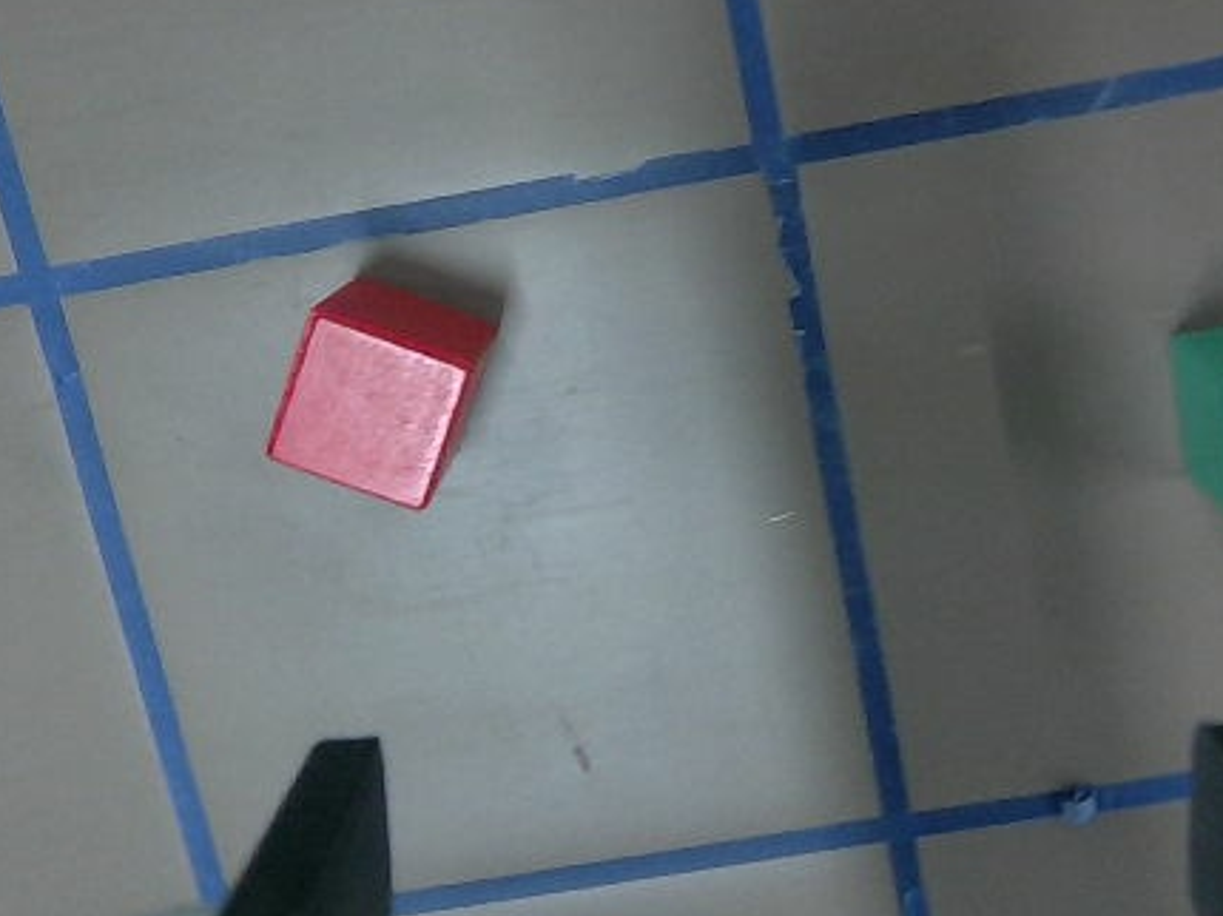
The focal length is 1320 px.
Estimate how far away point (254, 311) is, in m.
0.425
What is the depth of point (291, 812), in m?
0.128
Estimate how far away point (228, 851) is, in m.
0.462
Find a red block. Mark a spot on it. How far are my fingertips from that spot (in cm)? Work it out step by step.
Where the fingertips would meet: pixel (778, 760), depth: about 16.0 cm
Red block: pixel (388, 359), depth: about 37.6 cm
Forward = object depth - fingertip depth = 37.6 - 16.0 = 21.6 cm
Right of the fingertips: about -9.5 cm
Down from the fingertips: about -3.7 cm
Total distance = sqrt(forward^2 + right^2 + down^2) = sqrt(21.6^2 + (-9.5)^2 + (-3.7)^2) = 23.9 cm
